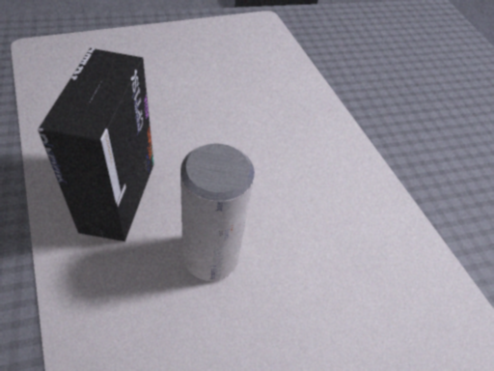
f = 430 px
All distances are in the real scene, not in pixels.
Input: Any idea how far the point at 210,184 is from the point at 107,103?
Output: 10.4 centimeters
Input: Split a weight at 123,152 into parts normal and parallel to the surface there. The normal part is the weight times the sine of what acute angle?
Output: 0°
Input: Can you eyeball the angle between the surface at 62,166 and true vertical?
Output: 0°
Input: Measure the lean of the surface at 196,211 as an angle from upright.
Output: 0°
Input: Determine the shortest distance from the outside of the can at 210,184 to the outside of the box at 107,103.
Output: 5.6 centimeters
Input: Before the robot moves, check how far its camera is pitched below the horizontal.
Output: 52°
